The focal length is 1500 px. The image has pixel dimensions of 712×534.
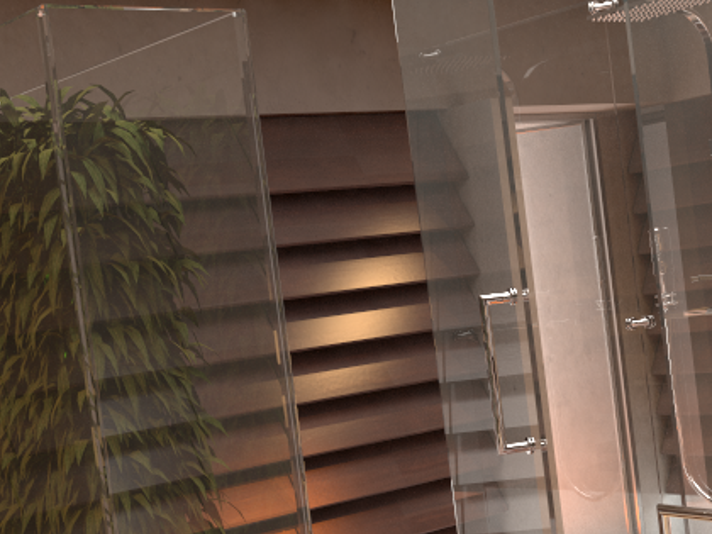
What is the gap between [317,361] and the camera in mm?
5514

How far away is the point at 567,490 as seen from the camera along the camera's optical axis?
15.5 feet

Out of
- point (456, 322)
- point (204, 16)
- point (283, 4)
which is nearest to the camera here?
point (204, 16)

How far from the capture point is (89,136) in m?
2.25

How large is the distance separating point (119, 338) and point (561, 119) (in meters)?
2.85

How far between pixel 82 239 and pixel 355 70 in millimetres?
3609

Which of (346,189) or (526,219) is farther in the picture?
(346,189)

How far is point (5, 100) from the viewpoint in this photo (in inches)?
92.2

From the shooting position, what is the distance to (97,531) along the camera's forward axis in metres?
2.25

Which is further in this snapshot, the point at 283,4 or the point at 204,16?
the point at 283,4

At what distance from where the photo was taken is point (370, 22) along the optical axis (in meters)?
5.81

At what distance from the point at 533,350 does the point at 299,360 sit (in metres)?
1.98

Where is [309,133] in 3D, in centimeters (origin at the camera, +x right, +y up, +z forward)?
(-17, 50, 564)

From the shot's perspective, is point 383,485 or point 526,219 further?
point 383,485

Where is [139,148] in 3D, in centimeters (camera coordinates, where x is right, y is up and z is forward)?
(-32, 18, 229)

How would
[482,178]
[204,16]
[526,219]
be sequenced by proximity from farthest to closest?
[526,219], [482,178], [204,16]

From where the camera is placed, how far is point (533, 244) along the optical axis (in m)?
4.72

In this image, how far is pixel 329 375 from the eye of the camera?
18.1ft

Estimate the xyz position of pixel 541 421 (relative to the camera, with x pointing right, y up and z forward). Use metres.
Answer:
(0.45, -0.37, 3.60)

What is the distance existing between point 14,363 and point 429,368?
3.46 m

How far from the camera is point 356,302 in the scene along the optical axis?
5.65 meters

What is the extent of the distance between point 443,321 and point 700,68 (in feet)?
3.35

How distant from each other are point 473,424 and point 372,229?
5.33 ft
